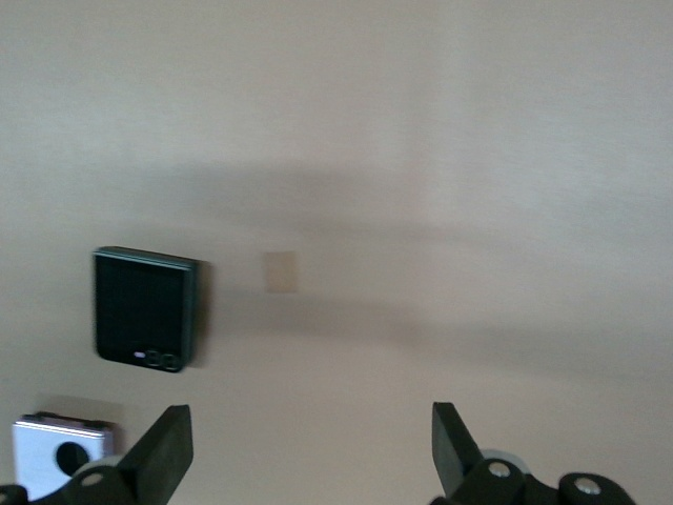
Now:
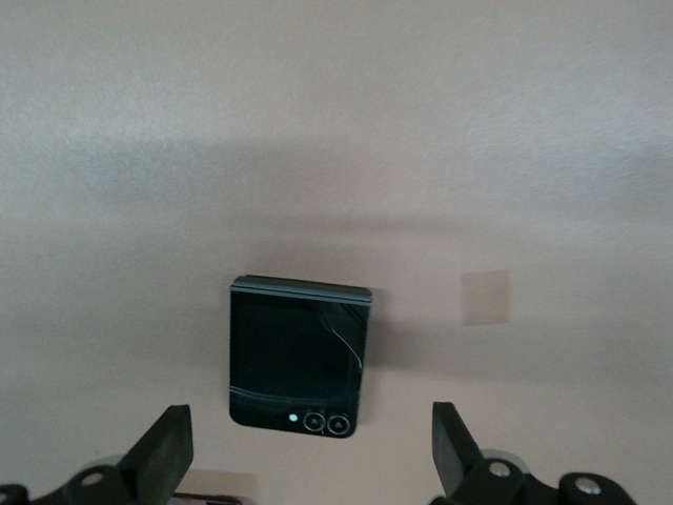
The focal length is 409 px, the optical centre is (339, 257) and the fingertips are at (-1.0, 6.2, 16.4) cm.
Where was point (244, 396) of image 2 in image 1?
[105, 336]
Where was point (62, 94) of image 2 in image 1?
out of view
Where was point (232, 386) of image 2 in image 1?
[98, 328]
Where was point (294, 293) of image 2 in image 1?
[138, 258]
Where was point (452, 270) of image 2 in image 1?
[257, 249]
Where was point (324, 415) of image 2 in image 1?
[159, 353]
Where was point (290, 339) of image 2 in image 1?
[135, 293]
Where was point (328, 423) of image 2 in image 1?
[163, 360]
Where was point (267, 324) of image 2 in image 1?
[120, 281]
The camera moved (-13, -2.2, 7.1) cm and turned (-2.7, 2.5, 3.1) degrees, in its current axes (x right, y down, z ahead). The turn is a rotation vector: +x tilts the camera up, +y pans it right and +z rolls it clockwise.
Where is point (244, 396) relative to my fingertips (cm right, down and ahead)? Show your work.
Match in image 1: (105, 336)
Lens distortion: small
Corrected for the turn = (105, 336) rotated by (2.7, -2.5, -3.1) degrees = (87, 331)
Shift in x = 87 - 244 = -157 px
Pixels from centre = 87 - 339 = -252 px
Depth = (focal length * move right - pixels from centre * move ahead) / shift = (409 * (-13) - (-252) * 7.1) / (-157) = (-5317 - (-1789.2)) / (-157) = -3527.8 / (-157) = 22.5 cm
Right of the camera = (x - centre x) * depth / focal length = (244 - 339) * 22.5 / 409 = -5.2 cm
Down from the camera = (y - centre y) * depth / focal length = (396 - 257) * 22.5 / 409 = 7.6 cm
From the fingertips = (right, down, depth) - fingertips = (-5.2, 7.6, 22.5) - (-1.0, 6.2, 16.4) = (-4.2, 1.4, 6.1) cm
Is that point where the fingertips would close? no
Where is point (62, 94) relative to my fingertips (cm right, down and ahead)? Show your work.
Match in image 1: out of view, so can't triangulate
Depth by eye ~ 19.9 cm
Right of the camera ~ -13.7 cm
Down from the camera ~ -8.0 cm
From the fingertips = (right, down, depth) - fingertips = (-13.7, -8.0, 19.9) - (-1.0, 6.2, 16.4) = (-12.7, -14.2, 3.5) cm
Is that point where the fingertips would close? no
